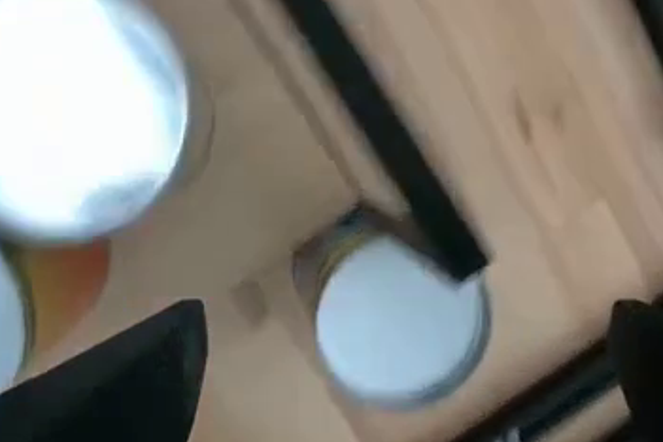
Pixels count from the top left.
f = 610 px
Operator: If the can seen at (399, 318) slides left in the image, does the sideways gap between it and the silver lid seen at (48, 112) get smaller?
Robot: Yes
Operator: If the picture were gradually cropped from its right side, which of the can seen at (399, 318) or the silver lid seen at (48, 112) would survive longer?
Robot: The silver lid
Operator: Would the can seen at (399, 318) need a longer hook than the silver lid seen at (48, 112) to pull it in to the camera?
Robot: Yes
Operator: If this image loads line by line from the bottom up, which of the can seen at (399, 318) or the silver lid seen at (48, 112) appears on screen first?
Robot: The can
